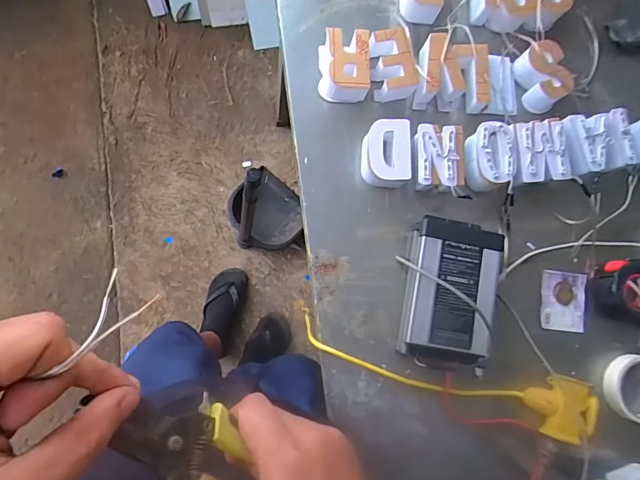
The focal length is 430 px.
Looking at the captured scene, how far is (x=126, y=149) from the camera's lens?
135.3 centimetres

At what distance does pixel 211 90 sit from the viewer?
1.448 metres

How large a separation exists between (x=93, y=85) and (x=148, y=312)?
75.8cm

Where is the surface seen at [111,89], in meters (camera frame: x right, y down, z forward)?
(-0.676, -0.488, 1.400)

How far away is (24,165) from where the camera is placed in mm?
1335

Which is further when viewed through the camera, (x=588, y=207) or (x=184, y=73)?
(x=184, y=73)

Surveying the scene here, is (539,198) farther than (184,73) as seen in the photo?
No

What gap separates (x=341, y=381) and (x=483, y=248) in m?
0.261

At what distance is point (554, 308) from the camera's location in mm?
634

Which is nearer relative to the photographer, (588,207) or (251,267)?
(588,207)

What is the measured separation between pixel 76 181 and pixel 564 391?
137.3cm

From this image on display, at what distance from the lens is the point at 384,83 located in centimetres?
60.9

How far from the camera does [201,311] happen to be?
1291 millimetres

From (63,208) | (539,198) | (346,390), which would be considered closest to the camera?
(346,390)

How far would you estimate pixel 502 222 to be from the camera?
62.7 cm

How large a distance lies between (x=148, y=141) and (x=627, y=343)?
1325mm

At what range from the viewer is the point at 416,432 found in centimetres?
58.1

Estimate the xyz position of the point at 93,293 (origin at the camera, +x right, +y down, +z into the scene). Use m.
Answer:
(-0.685, 0.163, 1.305)

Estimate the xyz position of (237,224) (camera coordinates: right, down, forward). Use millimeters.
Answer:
(-262, -49, 1375)

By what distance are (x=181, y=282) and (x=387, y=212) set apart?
0.878 m

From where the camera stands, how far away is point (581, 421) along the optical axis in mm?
566

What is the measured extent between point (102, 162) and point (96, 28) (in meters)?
0.465

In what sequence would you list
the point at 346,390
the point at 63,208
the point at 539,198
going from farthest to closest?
the point at 63,208 → the point at 539,198 → the point at 346,390
